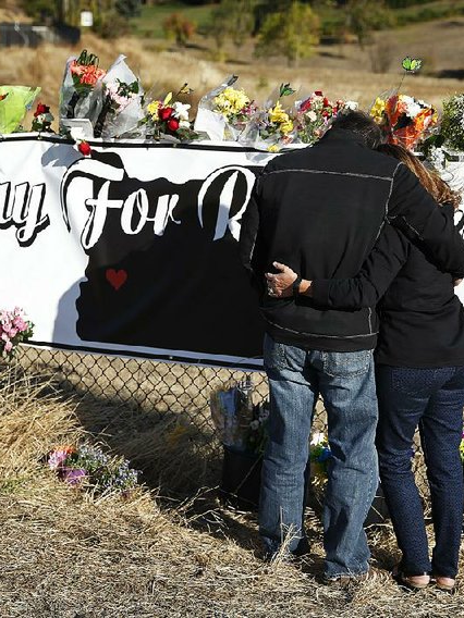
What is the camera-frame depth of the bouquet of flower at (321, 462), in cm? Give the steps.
Opposite edges: (320, 432), (320, 486)
Real size across the line of sight ≈ 24.6 cm
Apparent size = 486 - 432 = 54 px
Focal length ≈ 970 px
Distance from the camera = focal length * real size / apparent size = 970 * 24.6 / 54 = 441.9 cm
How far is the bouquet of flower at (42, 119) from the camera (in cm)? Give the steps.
Opposite edges: (42, 103), (42, 132)
Real size across the line of sight ≈ 15.3 cm
Apparent size = 132 - 103 = 29 px
Distance from the camera = focal length * real size / apparent size = 970 * 15.3 / 29 = 511.8 cm
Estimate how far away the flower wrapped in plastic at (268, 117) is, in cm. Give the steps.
Opposite edges: (290, 84), (249, 145)
Real size across the line of sight ≈ 35.8 cm
Apparent size = sqrt((290 - 249)^2 + (145 - 84)^2) = 73 px
Distance from the camera = focal length * real size / apparent size = 970 * 35.8 / 73 = 475.7 cm
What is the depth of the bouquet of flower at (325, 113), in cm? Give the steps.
Opposite edges: (301, 141), (353, 101)
Real size across the line of sight ≈ 31.8 cm
Apparent size = sqrt((353 - 301)^2 + (141 - 101)^2) = 66 px
Distance from the camera = focal length * real size / apparent size = 970 * 31.8 / 66 = 467.4 cm
